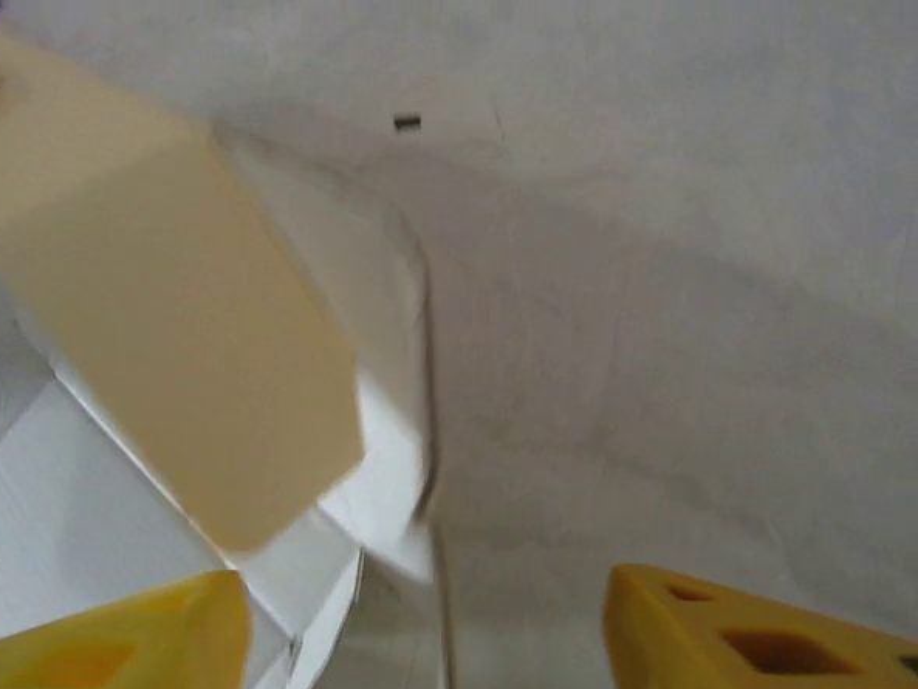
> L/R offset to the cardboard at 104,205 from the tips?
45 millimetres to the left
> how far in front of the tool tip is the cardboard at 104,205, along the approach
about 19 millimetres
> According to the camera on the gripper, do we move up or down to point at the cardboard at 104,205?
up
